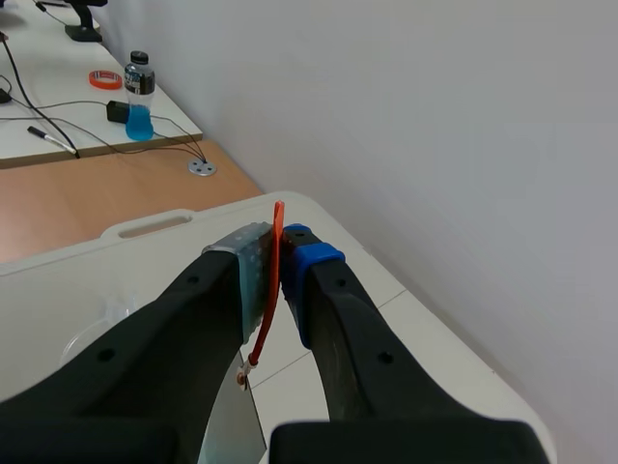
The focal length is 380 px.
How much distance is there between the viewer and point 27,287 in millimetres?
408

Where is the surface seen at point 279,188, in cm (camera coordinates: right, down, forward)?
(-8.9, -10.3, 96.3)

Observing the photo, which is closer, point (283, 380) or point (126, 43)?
point (283, 380)

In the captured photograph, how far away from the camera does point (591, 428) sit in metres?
0.59

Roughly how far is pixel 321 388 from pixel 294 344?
0.197ft

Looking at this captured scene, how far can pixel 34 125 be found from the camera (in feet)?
3.00

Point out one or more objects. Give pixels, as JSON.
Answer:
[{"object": "thin orange handle", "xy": [275, 280]}]

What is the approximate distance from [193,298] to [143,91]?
988 mm

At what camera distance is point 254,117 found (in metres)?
0.94

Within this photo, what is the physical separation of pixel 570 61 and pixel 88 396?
59.2 cm

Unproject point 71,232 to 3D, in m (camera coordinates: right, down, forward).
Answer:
(-0.480, 0.006, 0.739)

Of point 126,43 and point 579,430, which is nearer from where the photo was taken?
point 579,430

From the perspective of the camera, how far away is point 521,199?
55.7 centimetres

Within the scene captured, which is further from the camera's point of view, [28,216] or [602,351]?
[28,216]

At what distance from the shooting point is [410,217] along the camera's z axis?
0.71m

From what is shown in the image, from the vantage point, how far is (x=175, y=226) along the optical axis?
53.5 centimetres

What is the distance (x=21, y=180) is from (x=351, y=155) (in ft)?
2.31

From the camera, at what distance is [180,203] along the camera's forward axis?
885mm
